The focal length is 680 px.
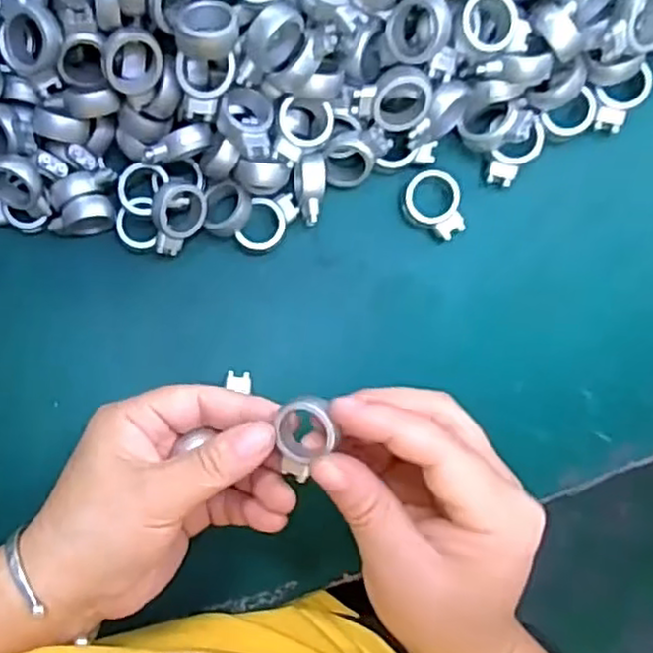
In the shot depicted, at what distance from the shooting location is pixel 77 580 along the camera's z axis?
0.783ft

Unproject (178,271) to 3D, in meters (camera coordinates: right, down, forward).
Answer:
(-0.077, -0.027, 0.343)

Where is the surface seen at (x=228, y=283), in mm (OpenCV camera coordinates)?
(-52, -21, 347)

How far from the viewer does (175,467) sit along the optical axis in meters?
0.252

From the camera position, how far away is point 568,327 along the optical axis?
1.241ft

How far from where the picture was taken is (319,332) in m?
0.353

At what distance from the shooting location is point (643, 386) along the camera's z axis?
1.245ft

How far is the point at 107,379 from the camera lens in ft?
1.108

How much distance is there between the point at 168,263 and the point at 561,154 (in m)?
0.197

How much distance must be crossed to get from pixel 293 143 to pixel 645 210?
0.592ft

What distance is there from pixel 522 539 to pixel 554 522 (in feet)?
2.738

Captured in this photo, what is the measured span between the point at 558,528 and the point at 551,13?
2.748ft

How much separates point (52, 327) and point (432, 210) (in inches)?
7.78

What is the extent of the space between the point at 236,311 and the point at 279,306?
0.071 feet

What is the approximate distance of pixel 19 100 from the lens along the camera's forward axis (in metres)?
0.316

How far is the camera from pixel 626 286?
38.7cm

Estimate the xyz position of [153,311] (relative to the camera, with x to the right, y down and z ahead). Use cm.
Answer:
(-9.0, -0.7, 34.1)

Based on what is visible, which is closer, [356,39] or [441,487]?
[441,487]

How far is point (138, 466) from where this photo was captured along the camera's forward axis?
0.819ft
